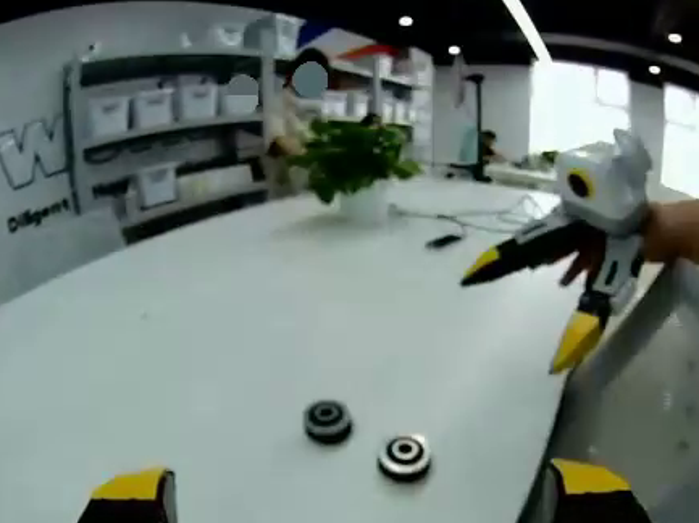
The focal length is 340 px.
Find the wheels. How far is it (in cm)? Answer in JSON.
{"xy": [328, 422], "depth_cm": 28.9}
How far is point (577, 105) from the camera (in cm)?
344.5
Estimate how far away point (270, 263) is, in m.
0.70
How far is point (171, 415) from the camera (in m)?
0.32
